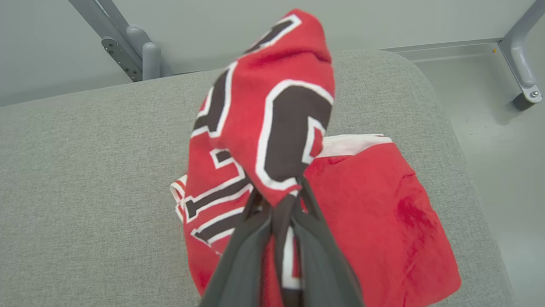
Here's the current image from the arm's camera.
### hey which is further back, the flat red cloth at (385, 224) or the grey frame leg at (523, 72)
The grey frame leg

### hey which is further back, the surface at (462, 46) or the surface at (51, 199)
The surface at (462, 46)

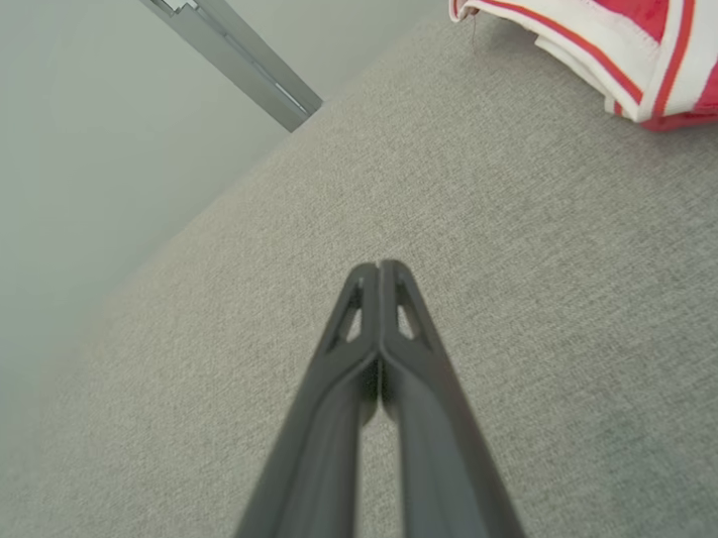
### hey which is further back, the surface at (550, 343) or the surface at (648, 501)
The surface at (550, 343)

### hey which is further back, the surface at (190, 278) or the surface at (198, 162)
The surface at (198, 162)

